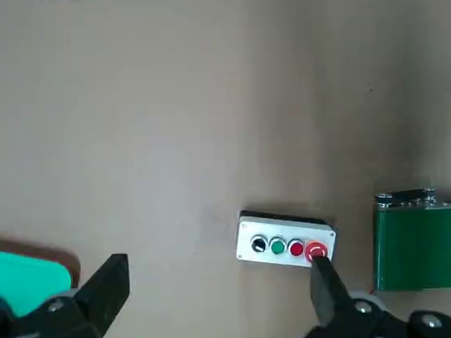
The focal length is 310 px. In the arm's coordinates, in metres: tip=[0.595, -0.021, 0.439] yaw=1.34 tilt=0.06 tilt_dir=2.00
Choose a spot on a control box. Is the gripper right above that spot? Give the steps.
Control box: at (285, 241)
Going straight down, the gripper lands at: (227, 164)
Error right in the picture ≈ 0.099 m
Error up in the picture ≈ -0.129 m
Picture right, in the arm's axes = (cos(yaw), sin(yaw)) = (cos(1.34), sin(1.34)) = (0.229, 0.973)
Picture up, in the arm's axes = (-sin(yaw), cos(yaw)) = (-0.973, 0.229)
Move = error right × picture right + error up × picture up = 0.099 × (0.229, 0.973) + (-0.129) × (-0.973, 0.229) = (0.148, 0.067) m
Target = tip + move = (0.595, -0.021) + (0.148, 0.067) = (0.743, 0.046) m
Distance to move = √(0.148² + 0.067²) = 0.162 m
Lined up (within 0.02 m)? 0.162 ≥ 0.02, so no
